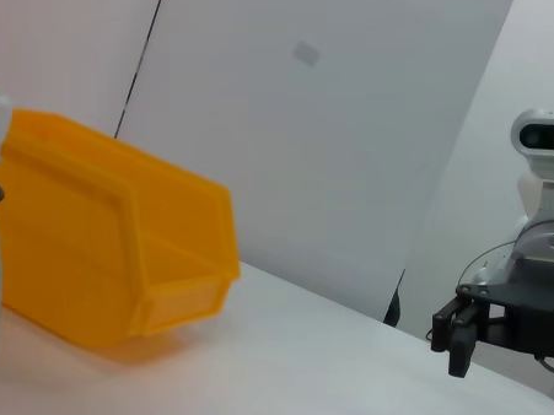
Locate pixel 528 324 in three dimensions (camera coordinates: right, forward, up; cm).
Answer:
(15.5, 46.3, -7.2)

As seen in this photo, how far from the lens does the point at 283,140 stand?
924mm

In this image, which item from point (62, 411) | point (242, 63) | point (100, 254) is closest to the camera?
point (62, 411)

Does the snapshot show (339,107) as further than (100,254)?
Yes

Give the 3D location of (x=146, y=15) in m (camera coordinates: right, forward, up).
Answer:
(-0.160, 0.928, 0.237)

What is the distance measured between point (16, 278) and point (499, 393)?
19.10 inches

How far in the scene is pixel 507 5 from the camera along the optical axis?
2.824ft

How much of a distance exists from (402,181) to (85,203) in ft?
1.618

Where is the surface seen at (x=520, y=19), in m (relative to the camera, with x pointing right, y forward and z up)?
(0.736, 2.286, 0.572)

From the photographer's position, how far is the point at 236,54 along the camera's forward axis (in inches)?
36.55

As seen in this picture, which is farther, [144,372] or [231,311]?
[231,311]

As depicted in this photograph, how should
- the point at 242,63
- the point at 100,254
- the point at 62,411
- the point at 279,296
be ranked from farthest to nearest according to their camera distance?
the point at 242,63 > the point at 279,296 > the point at 100,254 > the point at 62,411

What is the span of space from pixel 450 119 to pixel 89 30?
421 mm

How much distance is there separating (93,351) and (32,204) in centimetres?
10.9

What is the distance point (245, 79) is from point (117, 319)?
1.649 ft

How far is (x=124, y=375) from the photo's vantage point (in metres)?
0.494

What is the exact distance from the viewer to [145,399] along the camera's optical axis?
0.471m

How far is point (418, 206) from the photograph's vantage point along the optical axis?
897 millimetres

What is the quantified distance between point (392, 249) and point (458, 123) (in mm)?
169

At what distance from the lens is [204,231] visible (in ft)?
1.965

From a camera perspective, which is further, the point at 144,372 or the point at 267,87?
the point at 267,87

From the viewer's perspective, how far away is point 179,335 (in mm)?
597

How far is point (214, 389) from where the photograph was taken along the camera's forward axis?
0.522 meters
